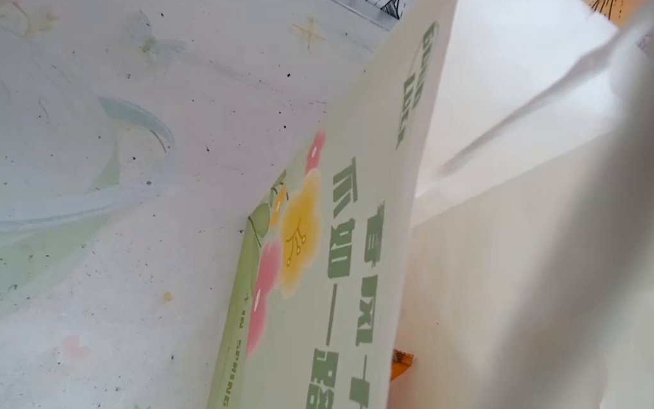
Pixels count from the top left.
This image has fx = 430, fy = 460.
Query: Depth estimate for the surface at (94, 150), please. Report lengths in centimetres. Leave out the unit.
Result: 32.4
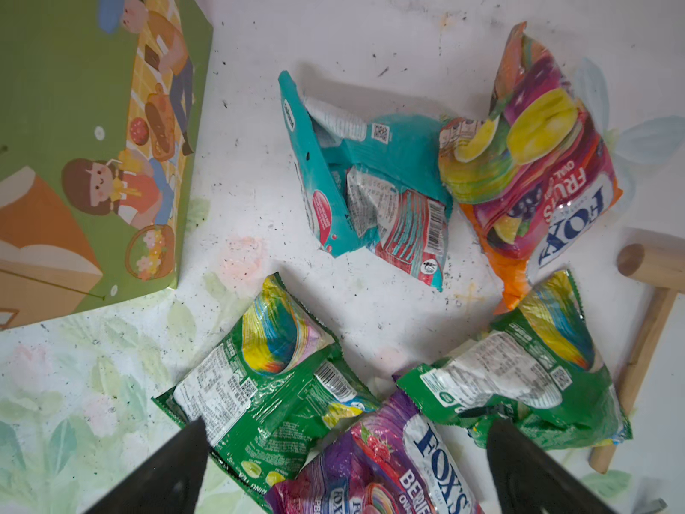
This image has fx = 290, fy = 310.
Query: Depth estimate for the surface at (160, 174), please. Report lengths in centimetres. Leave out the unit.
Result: 21.3
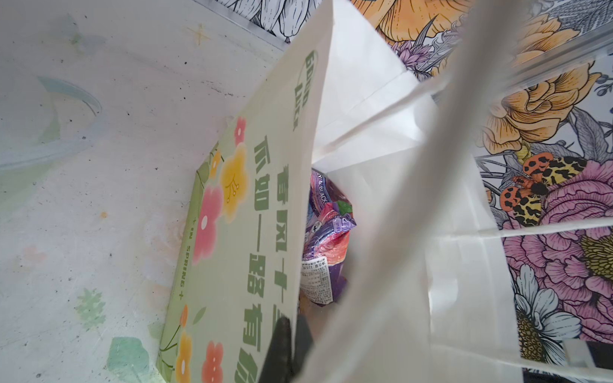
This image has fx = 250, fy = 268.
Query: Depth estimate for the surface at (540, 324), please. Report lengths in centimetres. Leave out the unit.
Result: 54.4
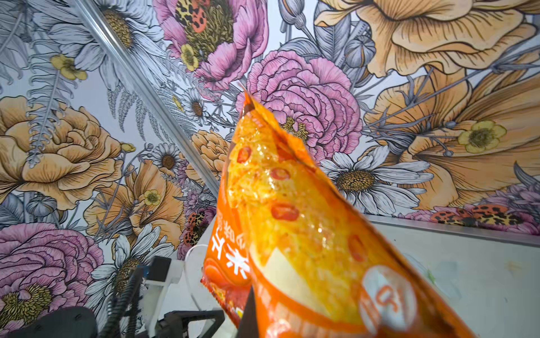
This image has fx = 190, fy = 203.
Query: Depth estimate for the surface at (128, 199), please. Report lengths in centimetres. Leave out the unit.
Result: 65.0
